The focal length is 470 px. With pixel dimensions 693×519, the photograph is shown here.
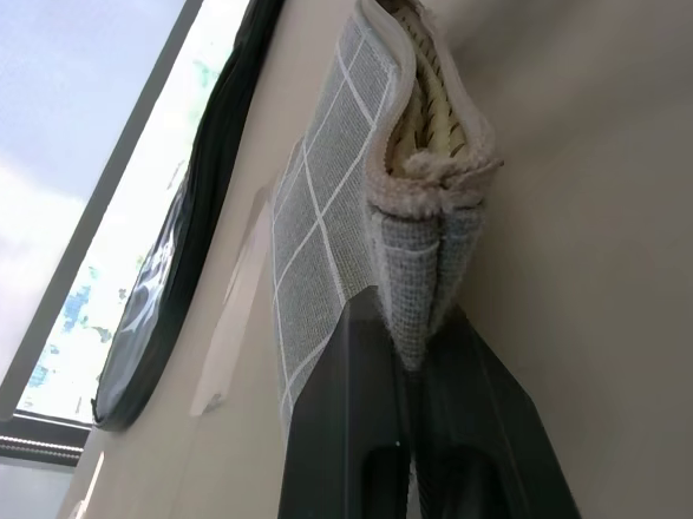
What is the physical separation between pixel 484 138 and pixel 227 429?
205mm

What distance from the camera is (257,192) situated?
35.5 centimetres

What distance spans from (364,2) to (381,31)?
2.8cm

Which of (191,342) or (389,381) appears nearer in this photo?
(389,381)

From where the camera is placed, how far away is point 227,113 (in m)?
0.503

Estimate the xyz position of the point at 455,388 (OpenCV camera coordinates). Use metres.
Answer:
(0.015, 0.018, 0.063)

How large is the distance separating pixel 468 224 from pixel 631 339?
4.8 centimetres

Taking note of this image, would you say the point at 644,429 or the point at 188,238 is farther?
the point at 188,238

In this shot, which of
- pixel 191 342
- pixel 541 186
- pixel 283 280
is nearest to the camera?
pixel 541 186

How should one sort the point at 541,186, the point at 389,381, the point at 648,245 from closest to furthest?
the point at 389,381 → the point at 648,245 → the point at 541,186

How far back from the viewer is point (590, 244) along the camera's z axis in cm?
10.0

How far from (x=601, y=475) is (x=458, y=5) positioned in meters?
0.186

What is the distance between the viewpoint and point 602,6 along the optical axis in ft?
0.407

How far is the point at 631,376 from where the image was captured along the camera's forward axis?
83 millimetres

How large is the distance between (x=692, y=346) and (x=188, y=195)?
42.9cm

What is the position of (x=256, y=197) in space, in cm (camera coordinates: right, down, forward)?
(-6.7, -4.6, 35.0)

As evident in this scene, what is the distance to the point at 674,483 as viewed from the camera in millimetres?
72

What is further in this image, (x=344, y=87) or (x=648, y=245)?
(x=344, y=87)

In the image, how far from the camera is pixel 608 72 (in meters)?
0.114

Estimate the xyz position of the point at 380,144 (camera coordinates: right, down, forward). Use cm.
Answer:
(0.5, -1.8, 7.2)

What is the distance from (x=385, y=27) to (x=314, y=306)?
0.083 m

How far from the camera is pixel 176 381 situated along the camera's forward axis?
0.345m

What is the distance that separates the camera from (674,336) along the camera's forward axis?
0.080 m
